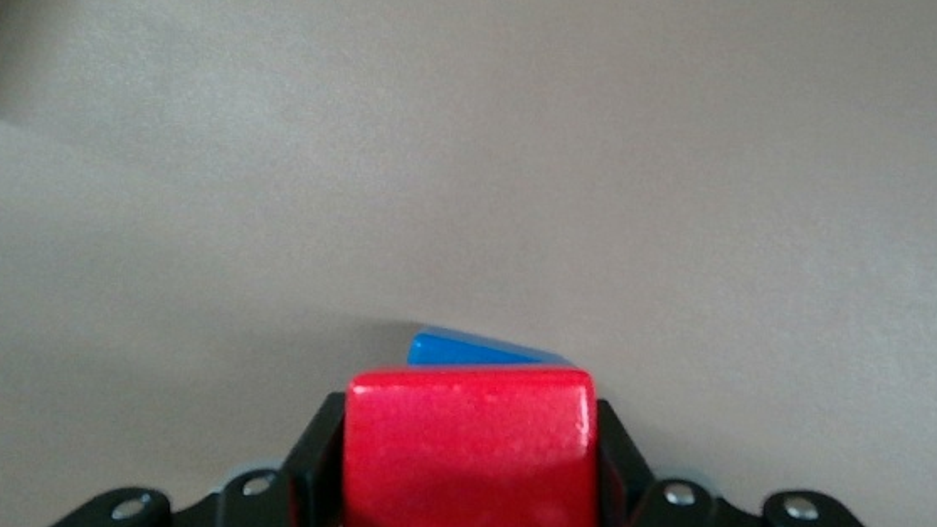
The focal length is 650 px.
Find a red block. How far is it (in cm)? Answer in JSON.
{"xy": [468, 460], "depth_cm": 12.6}
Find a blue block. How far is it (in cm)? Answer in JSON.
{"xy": [438, 344], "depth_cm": 18.2}
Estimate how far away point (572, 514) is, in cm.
12.5
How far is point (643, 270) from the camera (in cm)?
23.4
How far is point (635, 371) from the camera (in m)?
0.229
